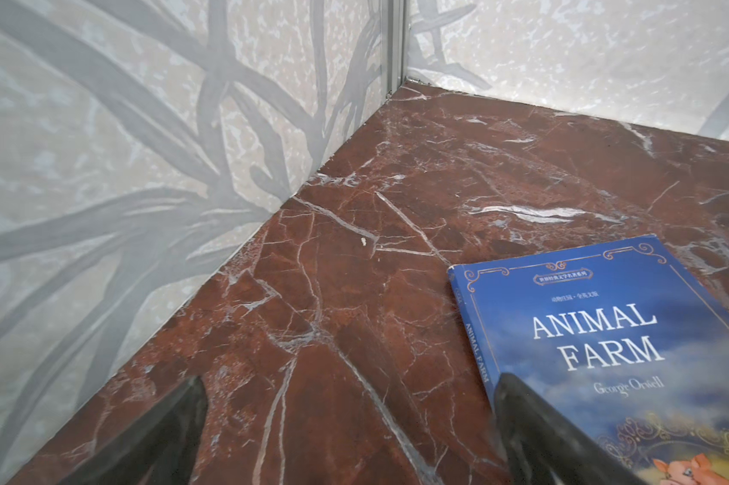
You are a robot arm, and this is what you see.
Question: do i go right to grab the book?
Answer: yep

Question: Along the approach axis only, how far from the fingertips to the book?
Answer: about 77 millimetres

